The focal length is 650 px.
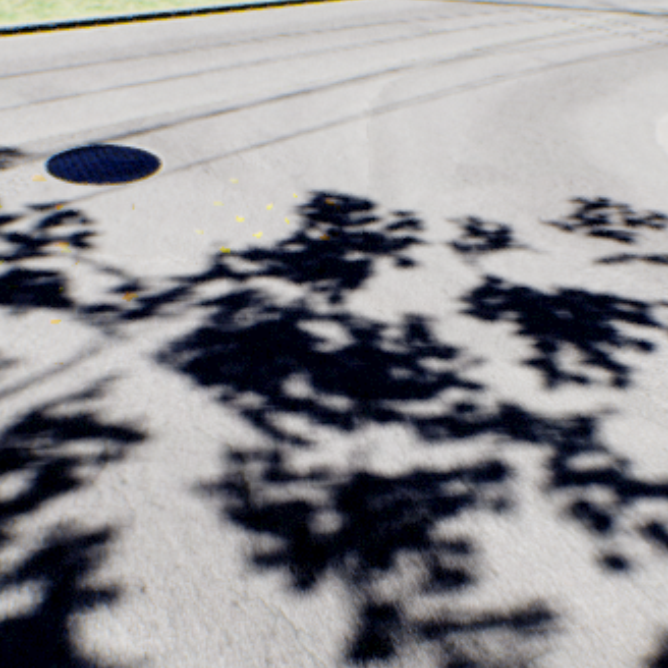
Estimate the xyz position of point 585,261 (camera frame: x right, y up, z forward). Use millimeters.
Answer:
(2355, 657, 5982)

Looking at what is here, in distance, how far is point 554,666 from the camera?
2.84 metres

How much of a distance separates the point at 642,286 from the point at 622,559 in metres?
3.10

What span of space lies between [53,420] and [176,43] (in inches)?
360

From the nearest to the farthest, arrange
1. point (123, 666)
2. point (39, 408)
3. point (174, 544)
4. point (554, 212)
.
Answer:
point (123, 666) < point (174, 544) < point (39, 408) < point (554, 212)

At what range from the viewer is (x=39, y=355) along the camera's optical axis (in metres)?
4.47

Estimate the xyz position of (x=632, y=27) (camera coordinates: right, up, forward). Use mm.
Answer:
(7220, 7321, 15748)

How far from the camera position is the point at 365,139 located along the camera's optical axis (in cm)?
821

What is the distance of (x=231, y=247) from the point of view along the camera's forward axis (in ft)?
19.1

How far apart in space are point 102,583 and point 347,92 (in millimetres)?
8247

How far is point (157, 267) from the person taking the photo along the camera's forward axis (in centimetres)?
547

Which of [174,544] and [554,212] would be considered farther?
[554,212]

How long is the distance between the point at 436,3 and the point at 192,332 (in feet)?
47.8

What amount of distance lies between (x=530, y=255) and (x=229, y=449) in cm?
356

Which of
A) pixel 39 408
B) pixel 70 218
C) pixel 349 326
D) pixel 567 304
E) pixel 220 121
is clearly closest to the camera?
pixel 39 408

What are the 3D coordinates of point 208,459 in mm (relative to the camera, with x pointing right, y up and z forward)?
(-711, -734, 3772)

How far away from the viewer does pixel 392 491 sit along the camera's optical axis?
363 cm

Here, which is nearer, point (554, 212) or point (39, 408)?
point (39, 408)

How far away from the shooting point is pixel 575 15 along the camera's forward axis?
16457 millimetres

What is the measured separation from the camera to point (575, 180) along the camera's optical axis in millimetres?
7588

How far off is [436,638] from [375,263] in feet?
11.3

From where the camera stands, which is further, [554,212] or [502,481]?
[554,212]

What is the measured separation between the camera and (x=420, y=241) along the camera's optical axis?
612cm
